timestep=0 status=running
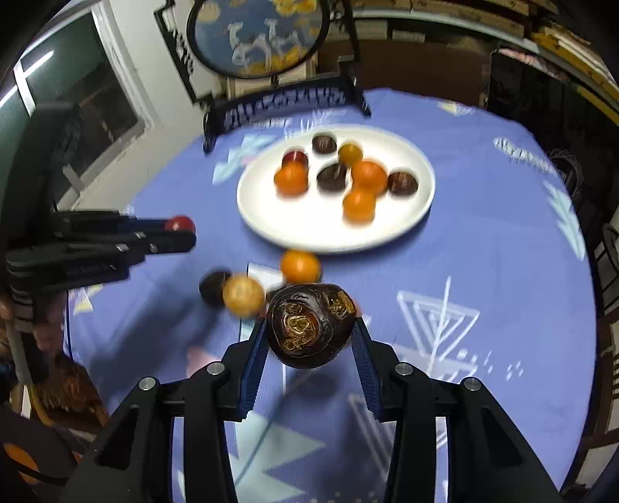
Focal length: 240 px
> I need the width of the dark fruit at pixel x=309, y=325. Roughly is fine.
Around 4 centimeters, I'd say.
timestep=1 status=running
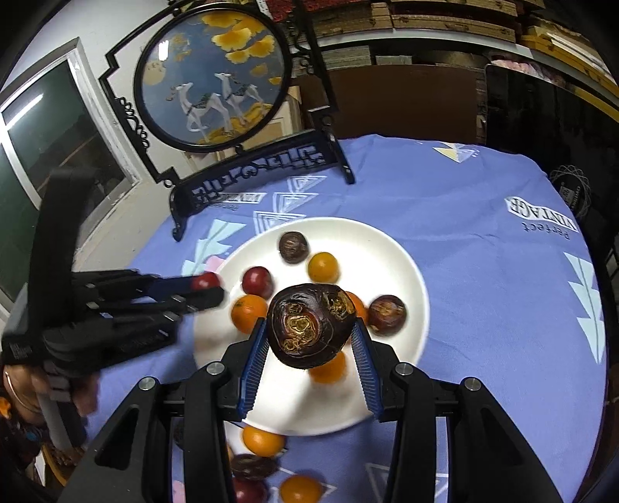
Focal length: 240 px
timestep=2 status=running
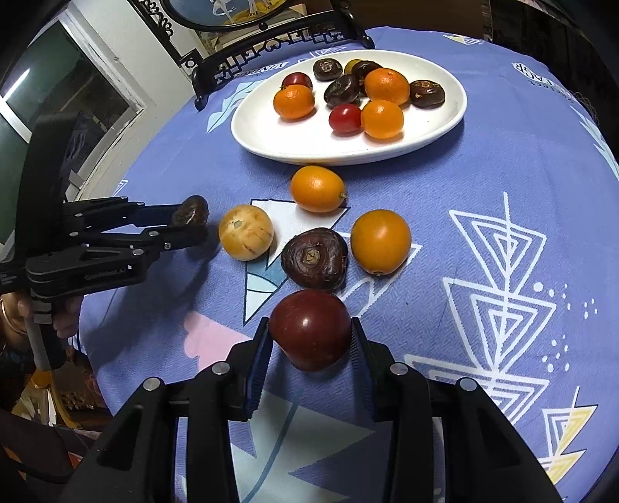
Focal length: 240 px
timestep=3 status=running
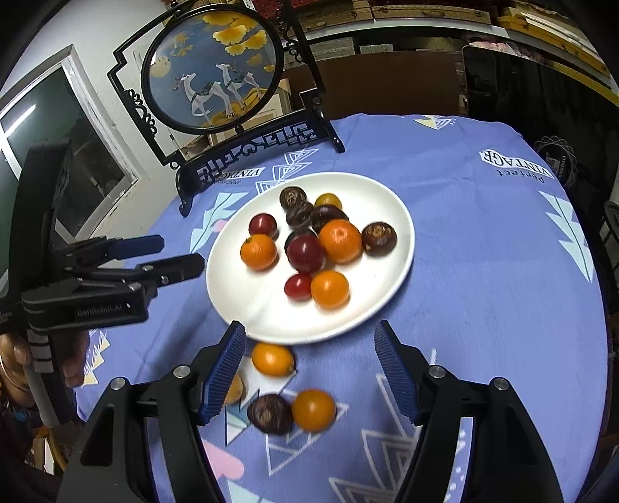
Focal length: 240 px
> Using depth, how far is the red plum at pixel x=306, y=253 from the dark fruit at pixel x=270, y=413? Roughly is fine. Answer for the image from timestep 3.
Around 15 centimeters, point to point.
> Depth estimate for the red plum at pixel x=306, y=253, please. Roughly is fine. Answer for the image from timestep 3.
Approximately 23 centimeters.
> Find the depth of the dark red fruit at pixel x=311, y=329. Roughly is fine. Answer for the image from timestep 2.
I'd say 10 centimeters.
